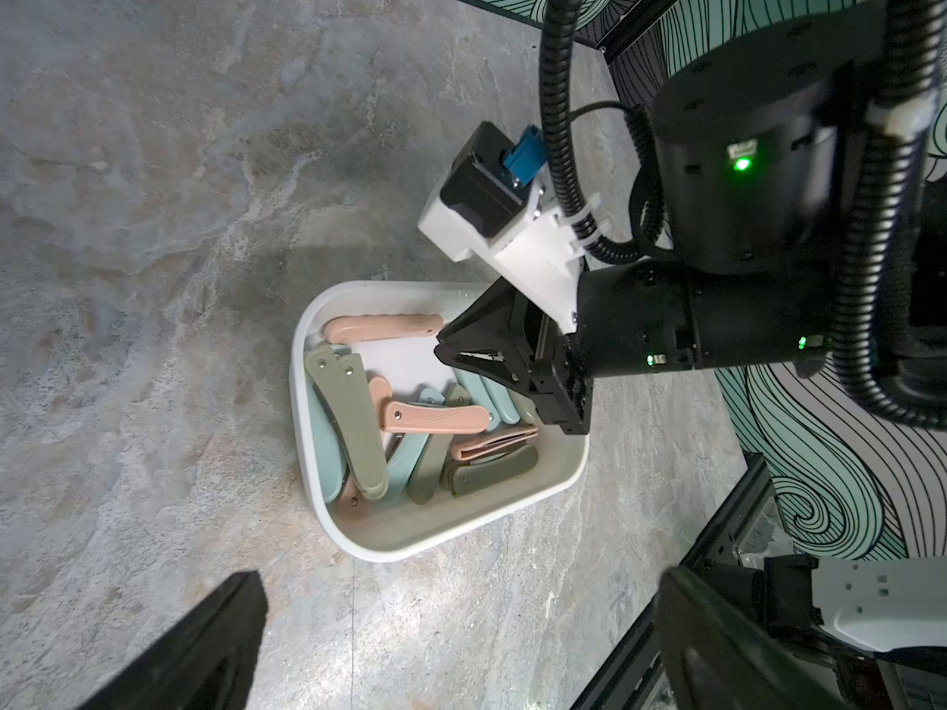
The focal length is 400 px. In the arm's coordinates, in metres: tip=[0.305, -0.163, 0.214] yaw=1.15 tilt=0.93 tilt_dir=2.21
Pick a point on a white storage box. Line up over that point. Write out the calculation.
White storage box: at (398, 527)
Spot straight below the gripper: (282, 528)
Gap right in the image ≈ 0.073 m
Gap up in the image ≈ -0.001 m
Image right, in the arm's axes = (cos(yaw), sin(yaw)) = (cos(1.15), sin(1.15)) = (0.408, 0.913)
Image up, in the arm's axes = (-sin(yaw), cos(yaw)) = (-0.913, 0.408)
Move = gap right × image right + gap up × image up = 0.073 × (0.408, 0.913) + (-0.001) × (-0.913, 0.408) = (0.031, 0.066) m
New position = tip + move = (0.305, -0.163) + (0.031, 0.066) = (0.336, -0.097) m
Length of the move = √(0.031² + 0.066²) = 0.073 m
Lined up to begin with (within 0.02 m)? 0.073 ≥ 0.02, so no
